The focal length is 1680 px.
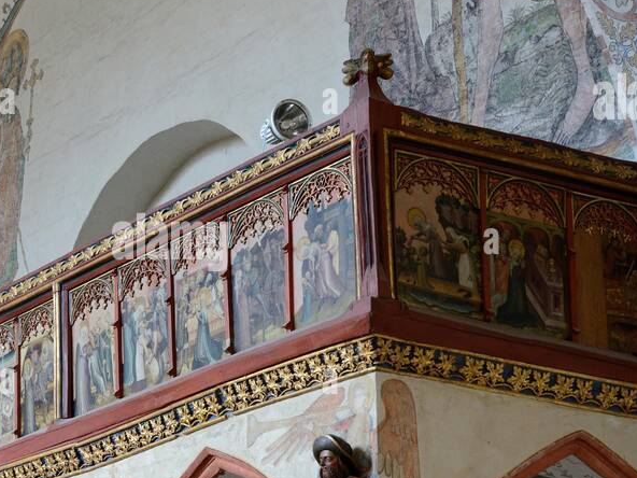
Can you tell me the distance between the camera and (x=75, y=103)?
16.0 metres

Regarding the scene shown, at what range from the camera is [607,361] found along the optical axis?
967cm

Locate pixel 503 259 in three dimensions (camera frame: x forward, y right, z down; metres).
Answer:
(9.57, 1.03, 0.12)

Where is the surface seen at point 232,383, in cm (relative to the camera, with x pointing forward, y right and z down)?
(954, -48, 82)

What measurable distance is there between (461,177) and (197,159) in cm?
588

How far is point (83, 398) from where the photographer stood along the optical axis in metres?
11.0

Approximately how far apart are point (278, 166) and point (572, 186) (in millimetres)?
1751

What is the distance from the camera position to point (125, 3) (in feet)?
51.3

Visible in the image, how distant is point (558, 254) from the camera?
9810 mm

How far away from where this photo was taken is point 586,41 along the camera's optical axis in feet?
35.6

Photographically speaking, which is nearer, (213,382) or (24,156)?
(213,382)

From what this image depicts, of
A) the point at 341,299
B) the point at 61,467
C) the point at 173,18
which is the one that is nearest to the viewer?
the point at 341,299

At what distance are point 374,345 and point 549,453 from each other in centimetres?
130

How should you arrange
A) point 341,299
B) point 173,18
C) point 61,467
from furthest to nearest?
point 173,18
point 61,467
point 341,299

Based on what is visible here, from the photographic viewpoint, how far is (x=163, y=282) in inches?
413

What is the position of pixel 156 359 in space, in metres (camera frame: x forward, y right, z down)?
(10.41, -1.01, 0.75)

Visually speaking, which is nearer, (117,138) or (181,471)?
(181,471)

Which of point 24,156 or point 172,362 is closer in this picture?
point 172,362

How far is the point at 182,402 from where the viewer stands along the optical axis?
993 cm

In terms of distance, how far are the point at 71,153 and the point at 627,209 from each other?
7013 millimetres

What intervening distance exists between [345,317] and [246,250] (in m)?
1.22

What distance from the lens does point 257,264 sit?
384 inches

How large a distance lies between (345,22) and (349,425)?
491cm
